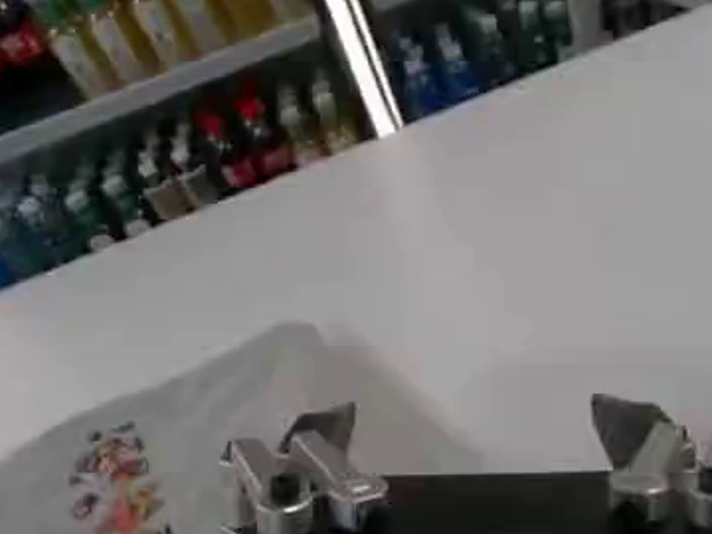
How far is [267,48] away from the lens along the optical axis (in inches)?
47.06

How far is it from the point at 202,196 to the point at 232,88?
0.239 meters

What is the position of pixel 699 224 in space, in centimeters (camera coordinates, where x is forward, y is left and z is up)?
(31.6, -17.7, 2.2)

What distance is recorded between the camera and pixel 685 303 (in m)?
0.280

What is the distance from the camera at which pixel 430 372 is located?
310 millimetres

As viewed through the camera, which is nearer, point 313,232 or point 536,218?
point 536,218

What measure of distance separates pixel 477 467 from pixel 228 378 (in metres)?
0.139

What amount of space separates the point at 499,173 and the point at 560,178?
45mm

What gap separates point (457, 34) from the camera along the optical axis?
52.20 inches

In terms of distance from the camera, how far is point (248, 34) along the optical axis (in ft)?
3.979

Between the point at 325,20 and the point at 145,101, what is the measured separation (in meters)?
0.351

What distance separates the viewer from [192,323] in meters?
0.420

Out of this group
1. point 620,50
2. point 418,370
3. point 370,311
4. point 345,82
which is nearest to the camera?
point 418,370

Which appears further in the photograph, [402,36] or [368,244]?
[402,36]

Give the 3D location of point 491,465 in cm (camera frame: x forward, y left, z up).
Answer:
(25.7, -5.5, -8.0)

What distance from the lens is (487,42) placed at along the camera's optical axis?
1.227 m

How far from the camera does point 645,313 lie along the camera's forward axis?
285mm
